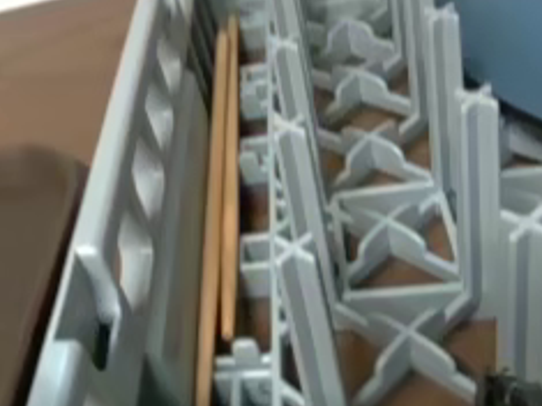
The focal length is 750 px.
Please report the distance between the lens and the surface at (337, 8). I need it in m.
0.45 metres
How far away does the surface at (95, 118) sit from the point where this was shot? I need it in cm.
44 centimetres
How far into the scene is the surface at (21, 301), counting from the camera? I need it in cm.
33 centimetres
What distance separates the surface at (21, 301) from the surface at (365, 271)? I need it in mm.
149 millimetres
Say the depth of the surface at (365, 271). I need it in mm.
295 millimetres
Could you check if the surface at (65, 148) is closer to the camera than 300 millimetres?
no
